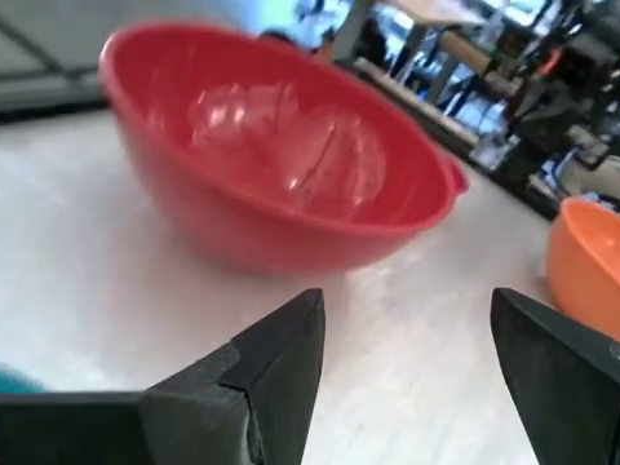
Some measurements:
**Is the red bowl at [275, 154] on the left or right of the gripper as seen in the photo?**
left

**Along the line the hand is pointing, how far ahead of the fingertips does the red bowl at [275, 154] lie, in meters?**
~0.291 m

